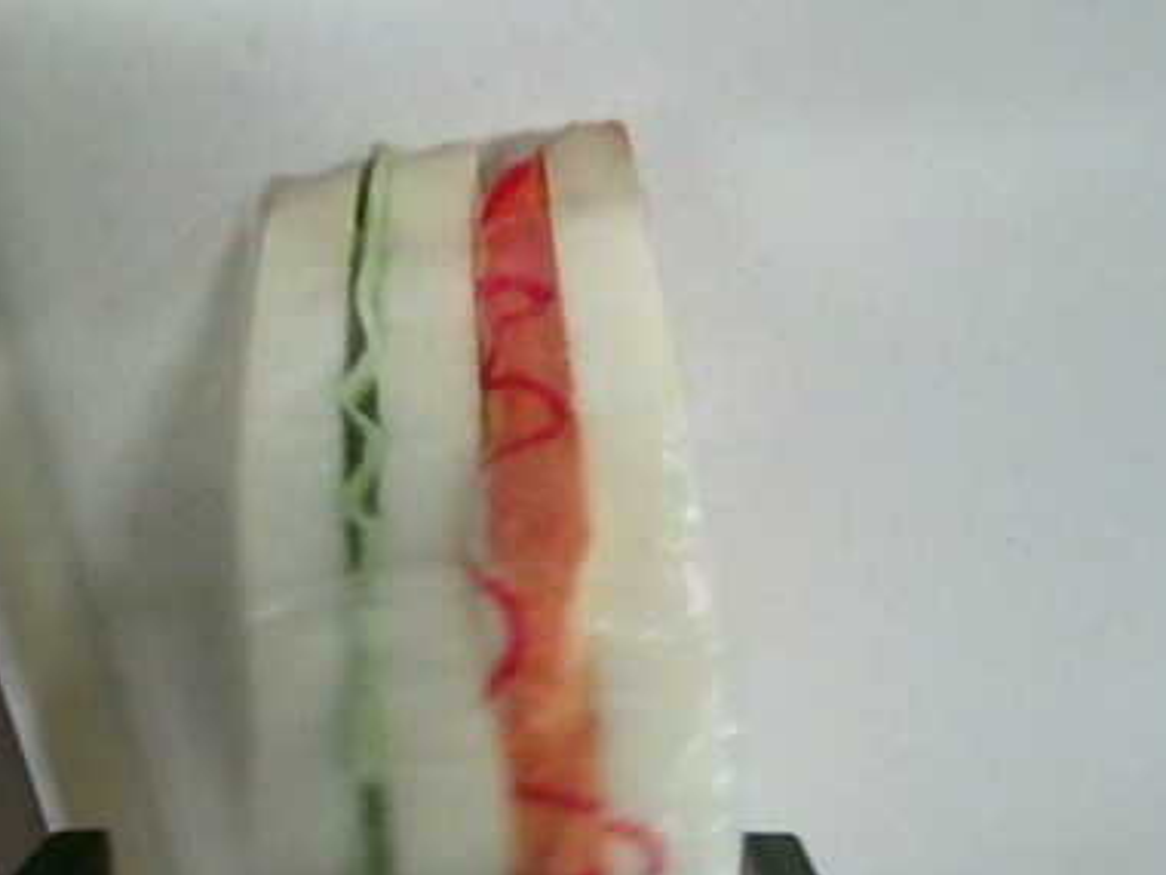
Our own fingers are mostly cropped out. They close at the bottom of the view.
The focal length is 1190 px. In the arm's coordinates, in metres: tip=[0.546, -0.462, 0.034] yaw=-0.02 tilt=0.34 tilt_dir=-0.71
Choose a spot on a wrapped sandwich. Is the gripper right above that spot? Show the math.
Wrapped sandwich: at (471, 649)
Going straight down, the gripper lands at: (435, 860)
Offset right in the picture: about 0.000 m
Offset up in the picture: about 0.049 m
Picture right, in the arm's axes = (cos(yaw), sin(yaw)) = (cos(-0.02), sin(-0.02)) = (1.000, -0.020)
Picture up, in the arm's axes = (-sin(yaw), cos(yaw)) = (0.020, 1.000)
Move = offset right * picture right + offset up * picture up = 0.000 * (1.000, -0.020) + 0.049 * (0.020, 1.000) = (0.001, 0.049) m
Target = tip + move = (0.546, -0.462) + (0.001, 0.049) = (0.547, -0.413) m
Length of the move = sqrt(0.001^2 + 0.049^2) = 0.049 m
Lined up (within 0.02 m)? 0.049 >= 0.02, so no
